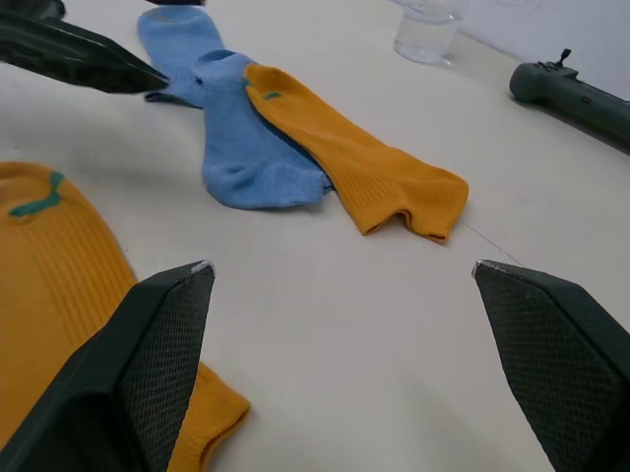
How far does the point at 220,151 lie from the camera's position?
0.259m

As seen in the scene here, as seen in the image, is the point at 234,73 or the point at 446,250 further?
the point at 234,73

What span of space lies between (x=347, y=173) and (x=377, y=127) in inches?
3.67

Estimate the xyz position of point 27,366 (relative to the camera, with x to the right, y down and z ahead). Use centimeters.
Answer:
(-11.0, 5.0, 14.6)

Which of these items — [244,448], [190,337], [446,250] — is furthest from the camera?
[446,250]

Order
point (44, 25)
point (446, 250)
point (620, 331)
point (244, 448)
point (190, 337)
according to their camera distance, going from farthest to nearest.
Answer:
point (446, 250)
point (44, 25)
point (244, 448)
point (190, 337)
point (620, 331)

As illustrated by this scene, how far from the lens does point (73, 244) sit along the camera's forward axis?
0.186m

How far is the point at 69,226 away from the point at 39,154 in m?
0.076

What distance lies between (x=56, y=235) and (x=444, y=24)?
443 mm

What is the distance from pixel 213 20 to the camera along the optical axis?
1.404 feet

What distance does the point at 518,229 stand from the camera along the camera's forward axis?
262 mm

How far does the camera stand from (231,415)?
143mm

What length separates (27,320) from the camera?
0.158 m

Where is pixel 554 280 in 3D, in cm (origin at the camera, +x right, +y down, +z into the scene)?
(4.8, 0.9, 7.6)

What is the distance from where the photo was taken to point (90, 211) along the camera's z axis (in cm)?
20.3

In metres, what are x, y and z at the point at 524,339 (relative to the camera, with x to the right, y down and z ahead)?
(0.044, 0.022, 0.079)

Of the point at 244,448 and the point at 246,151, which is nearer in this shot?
the point at 244,448

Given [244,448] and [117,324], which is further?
[244,448]

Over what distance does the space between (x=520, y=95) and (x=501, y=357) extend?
42.5 cm

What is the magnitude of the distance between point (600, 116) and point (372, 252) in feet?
1.087

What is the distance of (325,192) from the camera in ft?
0.827

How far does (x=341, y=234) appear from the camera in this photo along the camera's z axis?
9.08 inches
